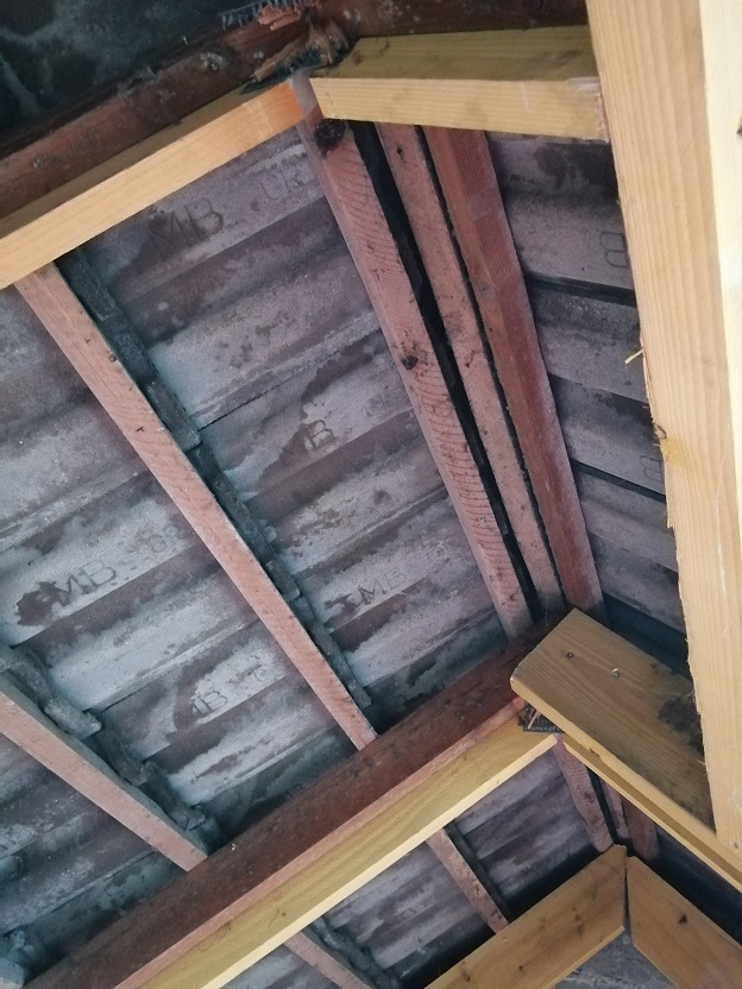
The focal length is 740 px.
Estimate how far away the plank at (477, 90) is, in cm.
54.2
